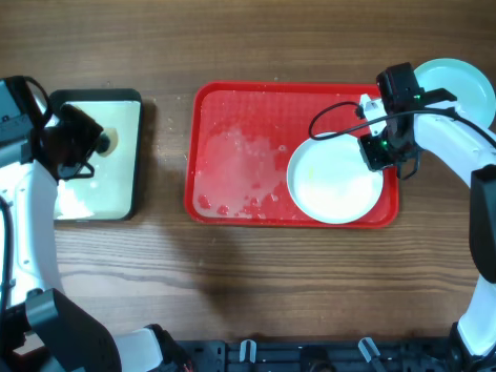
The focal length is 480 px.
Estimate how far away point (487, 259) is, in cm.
51.2
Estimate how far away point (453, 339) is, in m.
0.726
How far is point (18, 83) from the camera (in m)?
0.599
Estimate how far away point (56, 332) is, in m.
0.404
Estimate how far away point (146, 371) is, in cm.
64.1
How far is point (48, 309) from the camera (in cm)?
39.7
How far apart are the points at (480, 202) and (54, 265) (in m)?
0.434
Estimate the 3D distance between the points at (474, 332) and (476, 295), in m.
0.068
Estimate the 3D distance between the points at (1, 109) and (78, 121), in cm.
13.1
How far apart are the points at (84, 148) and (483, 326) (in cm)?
60.9
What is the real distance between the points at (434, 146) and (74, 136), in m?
0.502
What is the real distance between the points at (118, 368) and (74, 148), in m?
0.336
